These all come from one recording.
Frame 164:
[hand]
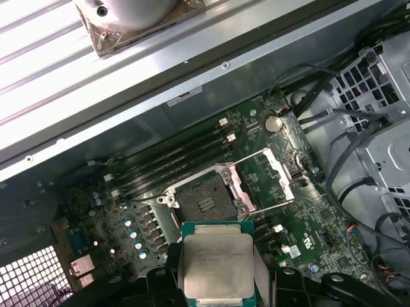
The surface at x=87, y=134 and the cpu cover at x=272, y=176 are 21.5 centimetres apart.
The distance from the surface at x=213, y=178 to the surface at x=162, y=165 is 6.3 centimetres.
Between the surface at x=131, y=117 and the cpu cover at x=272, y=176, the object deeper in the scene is the cpu cover at x=272, y=176.
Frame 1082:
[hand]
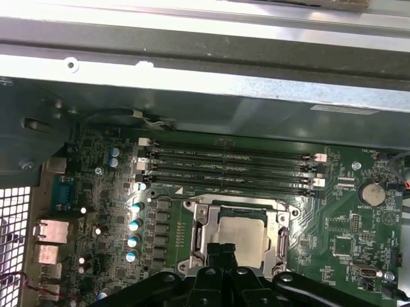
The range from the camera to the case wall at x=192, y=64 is 7.8 centimetres.
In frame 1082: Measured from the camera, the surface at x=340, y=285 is 22.1 centimetres away.
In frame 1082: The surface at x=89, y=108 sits 17.1 centimetres from the camera.
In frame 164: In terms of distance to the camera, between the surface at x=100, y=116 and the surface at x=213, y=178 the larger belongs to the surface at x=213, y=178.
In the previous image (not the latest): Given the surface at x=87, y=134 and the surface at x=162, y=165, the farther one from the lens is the surface at x=162, y=165.
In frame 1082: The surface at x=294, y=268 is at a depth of 22.1 centimetres.
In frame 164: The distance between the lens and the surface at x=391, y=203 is 30.9 centimetres.
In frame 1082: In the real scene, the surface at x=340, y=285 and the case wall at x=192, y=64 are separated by 23.7 centimetres, point to point.
